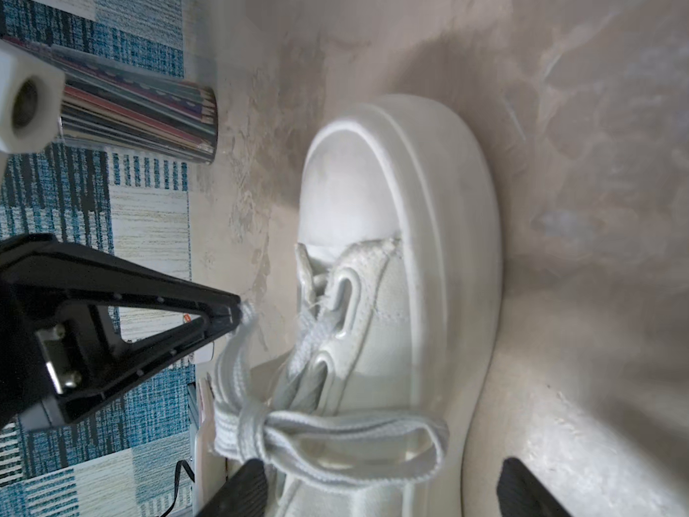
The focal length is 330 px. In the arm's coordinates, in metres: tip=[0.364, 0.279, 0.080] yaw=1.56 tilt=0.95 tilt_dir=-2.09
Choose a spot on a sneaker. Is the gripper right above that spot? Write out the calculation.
Sneaker: at (356, 424)
Where the gripper would land: (411, 465)
Offset right in the image ≈ -0.013 m
Offset up in the image ≈ 0.010 m
Image right, in the arm's axes = (cos(yaw), sin(yaw)) = (cos(1.56), sin(1.56)) = (0.011, 1.000)
Image up, in the arm's axes = (-sin(yaw), cos(yaw)) = (-1.000, 0.011)
Move = offset right × image right + offset up × image up = -0.013 × (0.011, 1.000) + 0.010 × (-1.000, 0.011) = (-0.010, -0.013) m
Goal = tip + move = (0.364, 0.279) + (-0.010, -0.013) = (0.354, 0.266) m
Distance to move = √((-0.010)² + (-0.013)²) = 0.016 m
Lined up (within 0.02 m)? 0.016 < 0.02, so yes
